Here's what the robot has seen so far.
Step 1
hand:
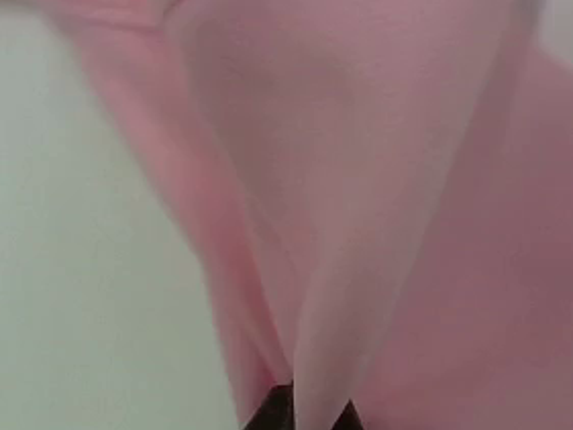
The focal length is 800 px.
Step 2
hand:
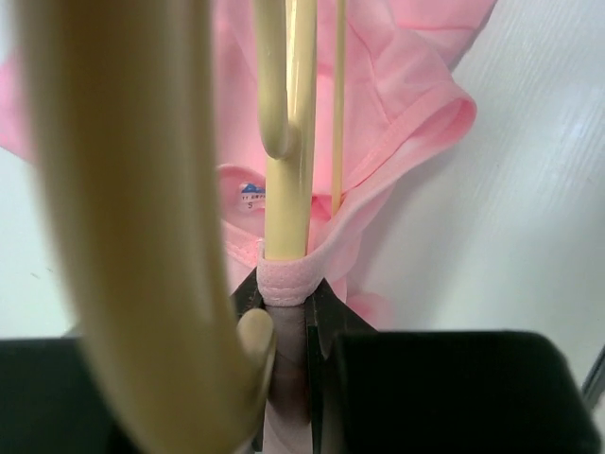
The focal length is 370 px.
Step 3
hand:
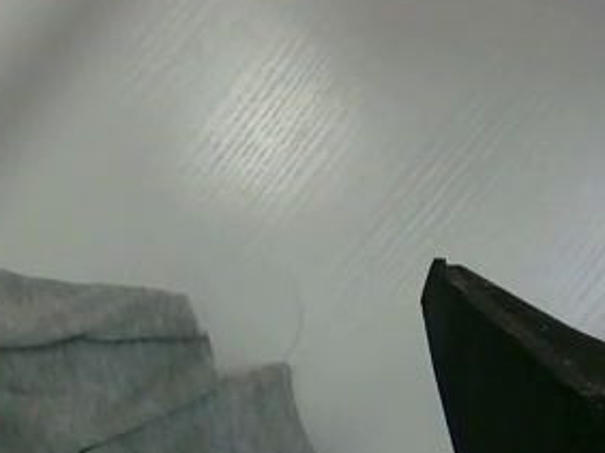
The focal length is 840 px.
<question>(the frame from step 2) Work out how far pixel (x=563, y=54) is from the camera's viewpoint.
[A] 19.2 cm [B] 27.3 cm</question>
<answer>B</answer>
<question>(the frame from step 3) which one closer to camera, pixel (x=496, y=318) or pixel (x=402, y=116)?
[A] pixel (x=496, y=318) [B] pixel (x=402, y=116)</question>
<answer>A</answer>
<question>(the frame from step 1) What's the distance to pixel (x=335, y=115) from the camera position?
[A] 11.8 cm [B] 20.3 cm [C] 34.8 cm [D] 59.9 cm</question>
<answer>B</answer>
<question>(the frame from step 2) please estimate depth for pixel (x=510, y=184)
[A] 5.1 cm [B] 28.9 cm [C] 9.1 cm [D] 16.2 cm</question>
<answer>B</answer>
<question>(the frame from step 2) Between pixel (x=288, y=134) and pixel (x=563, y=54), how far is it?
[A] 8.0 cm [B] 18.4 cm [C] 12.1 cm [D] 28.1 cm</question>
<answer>D</answer>
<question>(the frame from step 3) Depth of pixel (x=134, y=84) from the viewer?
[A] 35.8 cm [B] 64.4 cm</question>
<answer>A</answer>
